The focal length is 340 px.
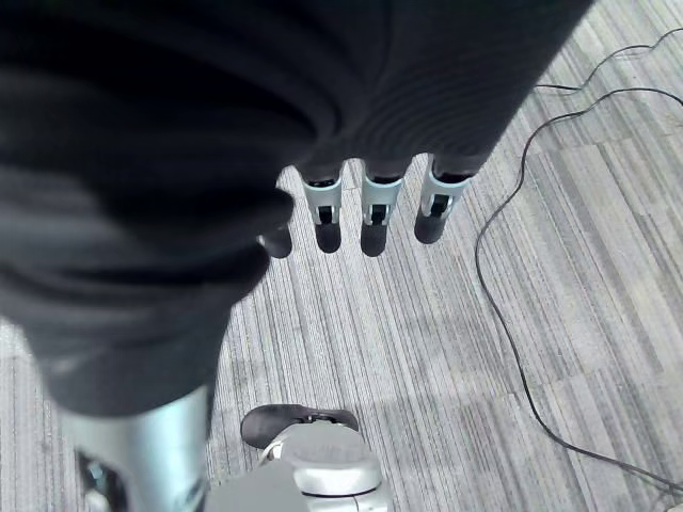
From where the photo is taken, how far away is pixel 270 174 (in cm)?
6.1

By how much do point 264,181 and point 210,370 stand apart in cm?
4.2

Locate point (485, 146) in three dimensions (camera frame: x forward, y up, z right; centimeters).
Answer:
(9.5, 3.6, 4.5)

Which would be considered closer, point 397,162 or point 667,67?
point 397,162

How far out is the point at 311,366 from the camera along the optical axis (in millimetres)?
590

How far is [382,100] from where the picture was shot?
6.9 centimetres

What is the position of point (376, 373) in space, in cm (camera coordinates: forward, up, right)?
(58.9, -17.4, 8.8)

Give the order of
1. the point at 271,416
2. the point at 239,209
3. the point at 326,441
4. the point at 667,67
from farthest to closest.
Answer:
the point at 667,67, the point at 271,416, the point at 326,441, the point at 239,209

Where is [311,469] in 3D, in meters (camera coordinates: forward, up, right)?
(0.281, -0.162, -0.012)

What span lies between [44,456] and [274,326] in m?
0.406

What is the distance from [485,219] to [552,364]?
290 mm

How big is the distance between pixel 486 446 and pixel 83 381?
0.640m

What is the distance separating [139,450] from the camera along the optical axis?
2.56 inches

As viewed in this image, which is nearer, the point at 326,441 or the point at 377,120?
the point at 377,120

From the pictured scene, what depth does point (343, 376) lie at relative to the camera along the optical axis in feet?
1.928

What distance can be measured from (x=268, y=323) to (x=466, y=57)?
569 millimetres

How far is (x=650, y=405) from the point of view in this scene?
1.932ft

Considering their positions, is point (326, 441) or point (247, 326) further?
point (247, 326)

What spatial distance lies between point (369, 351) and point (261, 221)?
0.563 m

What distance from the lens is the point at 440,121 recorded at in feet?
0.255

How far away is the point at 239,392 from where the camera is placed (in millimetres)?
569

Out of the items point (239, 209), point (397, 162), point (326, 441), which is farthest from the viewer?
point (326, 441)

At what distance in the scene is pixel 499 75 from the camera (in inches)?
2.63
